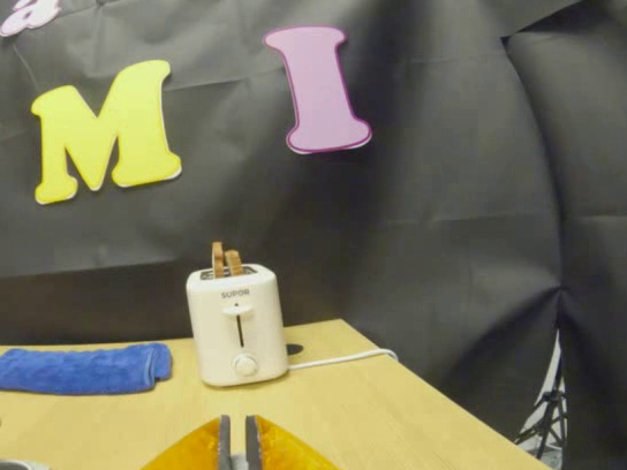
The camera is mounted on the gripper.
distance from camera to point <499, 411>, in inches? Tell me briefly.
Point <499, 411> is at a depth of 24.4 inches.
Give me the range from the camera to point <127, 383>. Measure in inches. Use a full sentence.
As far as I can tell, point <127, 383> is 17.2 inches from the camera.
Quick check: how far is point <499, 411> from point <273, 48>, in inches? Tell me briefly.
The straight-line distance between point <499, 411> and point <273, 48> is 37.5 inches.
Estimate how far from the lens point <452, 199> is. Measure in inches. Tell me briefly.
Point <452, 199> has a depth from the camera of 26.1 inches.
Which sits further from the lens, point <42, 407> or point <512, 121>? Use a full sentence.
Given point <512, 121> and point <42, 407>, the farther one from the lens is point <512, 121>.
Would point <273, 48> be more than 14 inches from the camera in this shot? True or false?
true
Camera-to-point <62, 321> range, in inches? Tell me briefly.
Along the camera's viewing axis, point <62, 321> is 24.7 inches out.
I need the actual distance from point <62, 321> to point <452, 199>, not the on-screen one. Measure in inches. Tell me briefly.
Going straight from point <62, 321> to point <452, 199> covers 32.8 inches.
